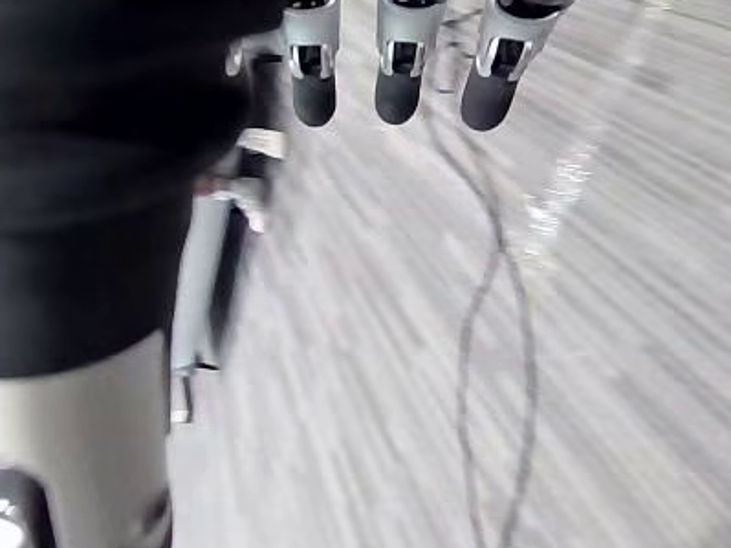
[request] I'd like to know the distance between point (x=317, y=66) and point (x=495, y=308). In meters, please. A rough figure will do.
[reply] 0.84 m
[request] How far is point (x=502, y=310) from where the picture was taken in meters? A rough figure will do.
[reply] 0.95 m
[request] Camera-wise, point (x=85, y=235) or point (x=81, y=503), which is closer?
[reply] point (x=85, y=235)
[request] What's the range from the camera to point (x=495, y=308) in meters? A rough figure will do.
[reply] 0.97 m
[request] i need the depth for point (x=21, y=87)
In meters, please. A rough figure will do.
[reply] 0.05 m
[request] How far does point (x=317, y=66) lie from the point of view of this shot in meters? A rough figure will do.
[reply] 0.17 m
